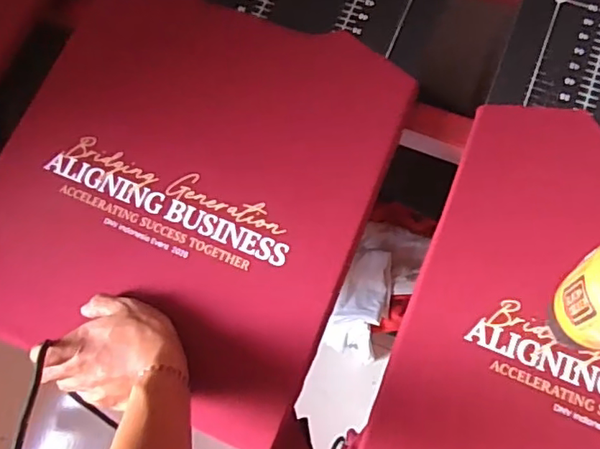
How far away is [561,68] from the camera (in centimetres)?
57.8

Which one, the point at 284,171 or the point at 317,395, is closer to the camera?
the point at 284,171

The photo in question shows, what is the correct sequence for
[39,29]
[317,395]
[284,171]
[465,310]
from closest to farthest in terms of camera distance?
[465,310] < [284,171] < [39,29] < [317,395]

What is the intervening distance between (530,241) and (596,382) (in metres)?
0.14

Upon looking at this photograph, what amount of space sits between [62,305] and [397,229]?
2.884 ft

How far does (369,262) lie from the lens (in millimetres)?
1210

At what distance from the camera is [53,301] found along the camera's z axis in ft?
1.83

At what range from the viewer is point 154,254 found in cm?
57.5

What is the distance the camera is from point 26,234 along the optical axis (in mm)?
582

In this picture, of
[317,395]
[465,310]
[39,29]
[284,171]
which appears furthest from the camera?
[317,395]

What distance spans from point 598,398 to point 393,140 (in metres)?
0.32

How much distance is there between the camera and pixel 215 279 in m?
0.56

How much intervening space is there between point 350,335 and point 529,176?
79.1 centimetres

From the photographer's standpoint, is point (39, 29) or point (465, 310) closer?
point (465, 310)

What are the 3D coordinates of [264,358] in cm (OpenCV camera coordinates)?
(-3.2, 12.7, 53.4)

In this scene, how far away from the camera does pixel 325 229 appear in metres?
0.56

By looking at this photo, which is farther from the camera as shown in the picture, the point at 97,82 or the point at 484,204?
the point at 97,82

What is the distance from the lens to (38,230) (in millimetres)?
583

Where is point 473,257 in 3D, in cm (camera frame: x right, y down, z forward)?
(17.3, 3.2, 53.7)

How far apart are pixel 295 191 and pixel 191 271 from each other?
134mm

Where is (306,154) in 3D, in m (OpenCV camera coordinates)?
(0.008, -0.075, 0.580)

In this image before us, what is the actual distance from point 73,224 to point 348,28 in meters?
0.37

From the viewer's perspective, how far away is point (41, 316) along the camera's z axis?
556 millimetres
